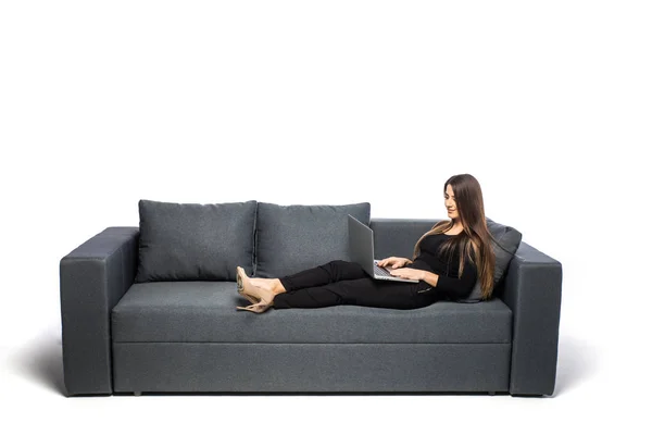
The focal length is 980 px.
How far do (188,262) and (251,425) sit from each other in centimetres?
127

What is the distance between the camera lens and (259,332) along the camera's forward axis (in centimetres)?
470

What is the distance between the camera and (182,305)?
15.5ft

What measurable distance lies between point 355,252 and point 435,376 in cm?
82

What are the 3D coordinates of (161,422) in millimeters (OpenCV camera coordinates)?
(-734, 913, 4363)

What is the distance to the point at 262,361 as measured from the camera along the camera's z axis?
4.70 metres

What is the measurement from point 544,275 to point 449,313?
1.63ft

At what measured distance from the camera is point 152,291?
16.4 ft

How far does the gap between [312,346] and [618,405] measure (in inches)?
59.4

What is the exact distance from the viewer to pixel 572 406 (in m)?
4.69

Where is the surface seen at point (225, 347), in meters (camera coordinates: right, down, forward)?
(-0.48, 0.62, 4.70)

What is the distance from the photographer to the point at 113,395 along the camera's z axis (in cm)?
472

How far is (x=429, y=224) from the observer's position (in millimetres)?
5645

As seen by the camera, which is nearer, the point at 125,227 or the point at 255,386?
the point at 255,386

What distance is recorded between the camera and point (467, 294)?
4.88m

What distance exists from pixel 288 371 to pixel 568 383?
4.81ft

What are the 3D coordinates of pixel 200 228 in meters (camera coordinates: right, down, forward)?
(-0.69, 0.06, 5.41)

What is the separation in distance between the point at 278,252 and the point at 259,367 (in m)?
0.90

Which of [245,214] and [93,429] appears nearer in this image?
[93,429]

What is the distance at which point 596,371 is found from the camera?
522cm
